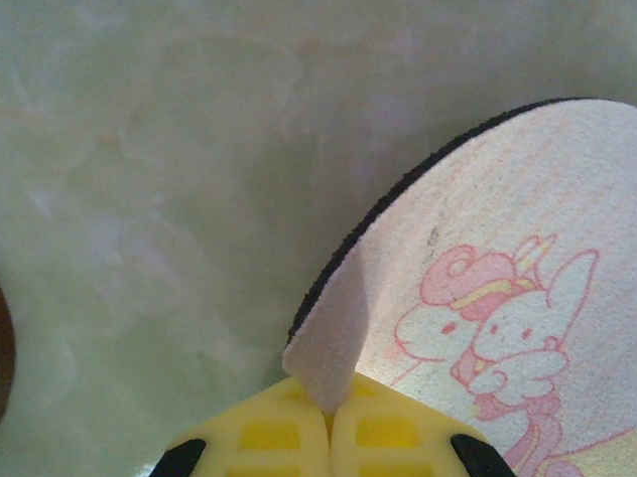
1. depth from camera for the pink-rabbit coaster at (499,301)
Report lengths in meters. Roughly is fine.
0.10 meters.
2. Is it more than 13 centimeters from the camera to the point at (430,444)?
Nope.
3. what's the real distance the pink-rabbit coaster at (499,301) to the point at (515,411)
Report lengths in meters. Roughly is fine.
0.04 meters.
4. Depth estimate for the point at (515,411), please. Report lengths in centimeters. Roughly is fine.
11 centimeters.
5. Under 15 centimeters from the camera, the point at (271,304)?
Yep.
